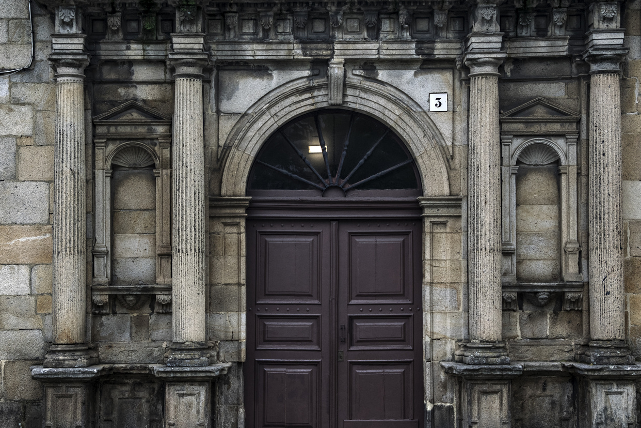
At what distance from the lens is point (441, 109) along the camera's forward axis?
284 inches

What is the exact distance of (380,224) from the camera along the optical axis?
731 cm

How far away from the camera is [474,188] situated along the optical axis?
22.6ft

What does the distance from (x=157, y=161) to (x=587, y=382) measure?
477cm

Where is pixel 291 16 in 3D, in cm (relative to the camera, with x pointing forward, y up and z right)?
(714, 200, -29)

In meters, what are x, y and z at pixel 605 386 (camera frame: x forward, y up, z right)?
(6.66, -1.65, 2.73)

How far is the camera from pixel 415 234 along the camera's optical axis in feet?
23.9

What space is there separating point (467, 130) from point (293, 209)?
77.2 inches

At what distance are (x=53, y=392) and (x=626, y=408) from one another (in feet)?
18.0

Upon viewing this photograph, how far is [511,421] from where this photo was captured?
681cm

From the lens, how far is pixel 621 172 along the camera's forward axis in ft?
22.8

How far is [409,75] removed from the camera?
284 inches

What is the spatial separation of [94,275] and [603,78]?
5416 mm

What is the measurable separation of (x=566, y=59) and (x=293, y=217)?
3.23m

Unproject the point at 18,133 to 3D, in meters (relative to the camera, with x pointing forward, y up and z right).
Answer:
(7.20, 0.82, -3.08)

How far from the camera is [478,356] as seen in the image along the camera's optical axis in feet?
22.0

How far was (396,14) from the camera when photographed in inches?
281

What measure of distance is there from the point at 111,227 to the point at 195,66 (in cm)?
182
